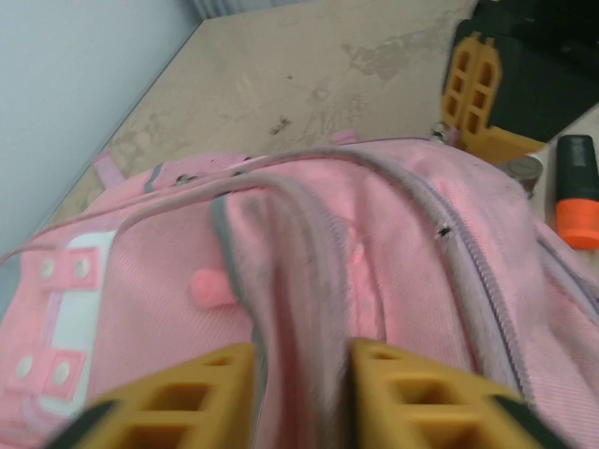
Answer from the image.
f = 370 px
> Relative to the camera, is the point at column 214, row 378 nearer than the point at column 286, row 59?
yes
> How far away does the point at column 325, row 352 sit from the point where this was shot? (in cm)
9 centimetres
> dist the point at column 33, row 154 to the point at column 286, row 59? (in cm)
38 centimetres
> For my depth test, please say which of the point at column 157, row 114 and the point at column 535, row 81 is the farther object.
the point at column 157, row 114
